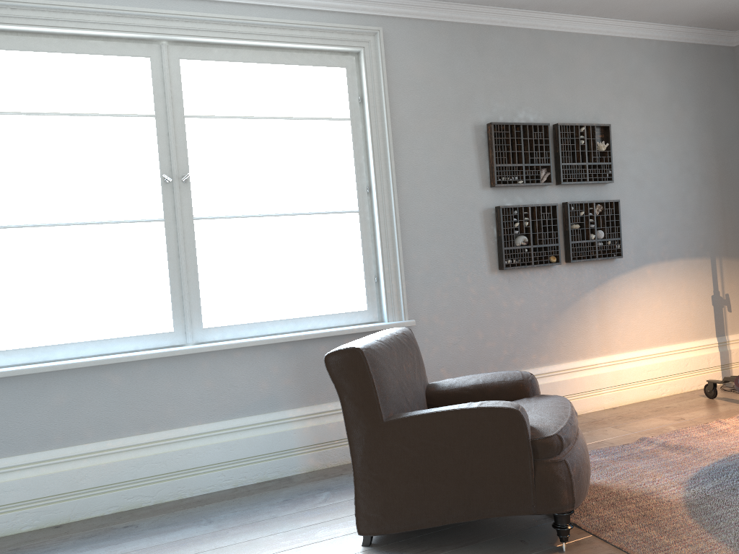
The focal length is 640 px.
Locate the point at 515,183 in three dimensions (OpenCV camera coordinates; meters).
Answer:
(0.97, -0.59, 4.23)

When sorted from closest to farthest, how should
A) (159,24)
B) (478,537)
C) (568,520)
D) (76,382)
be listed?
(568,520)
(478,537)
(76,382)
(159,24)

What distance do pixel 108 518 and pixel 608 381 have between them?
326 centimetres

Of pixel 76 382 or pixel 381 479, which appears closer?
pixel 381 479

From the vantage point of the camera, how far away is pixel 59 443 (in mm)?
3137

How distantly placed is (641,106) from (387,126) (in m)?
2.14

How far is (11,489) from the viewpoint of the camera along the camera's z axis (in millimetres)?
3009

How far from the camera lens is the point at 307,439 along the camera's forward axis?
11.8ft

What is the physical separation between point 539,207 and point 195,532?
2856mm

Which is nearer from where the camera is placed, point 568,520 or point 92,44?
point 568,520

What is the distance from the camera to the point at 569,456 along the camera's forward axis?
2.34 metres

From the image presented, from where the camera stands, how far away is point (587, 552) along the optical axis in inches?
90.4

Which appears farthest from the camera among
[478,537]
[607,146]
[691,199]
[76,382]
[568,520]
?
[691,199]

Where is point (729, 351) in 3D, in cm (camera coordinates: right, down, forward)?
(278, 61, 494)

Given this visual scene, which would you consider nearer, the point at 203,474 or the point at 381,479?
the point at 381,479

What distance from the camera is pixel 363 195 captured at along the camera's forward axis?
3.87m

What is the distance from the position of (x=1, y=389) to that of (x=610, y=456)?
3.02 m

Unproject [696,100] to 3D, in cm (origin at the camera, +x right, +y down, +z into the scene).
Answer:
(254, -134, 497)

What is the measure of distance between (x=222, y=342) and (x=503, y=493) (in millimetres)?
1771

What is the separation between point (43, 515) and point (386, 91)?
9.58ft

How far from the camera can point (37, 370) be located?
3052 millimetres

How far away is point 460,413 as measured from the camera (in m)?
2.36

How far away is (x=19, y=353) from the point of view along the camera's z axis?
10.2ft
